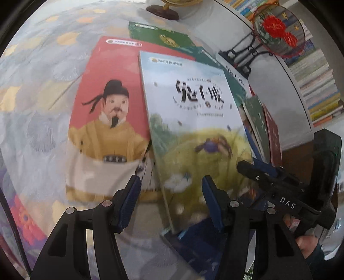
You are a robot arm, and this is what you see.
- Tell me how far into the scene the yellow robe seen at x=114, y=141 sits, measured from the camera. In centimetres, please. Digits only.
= 11.6
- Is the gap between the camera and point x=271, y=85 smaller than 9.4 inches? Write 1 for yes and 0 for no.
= 0
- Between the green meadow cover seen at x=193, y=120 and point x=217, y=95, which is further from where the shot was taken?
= point x=217, y=95
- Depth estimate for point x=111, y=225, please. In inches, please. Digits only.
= 2.3
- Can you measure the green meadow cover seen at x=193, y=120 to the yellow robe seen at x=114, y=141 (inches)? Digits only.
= 3.4
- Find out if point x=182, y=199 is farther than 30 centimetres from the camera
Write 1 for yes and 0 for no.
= 0
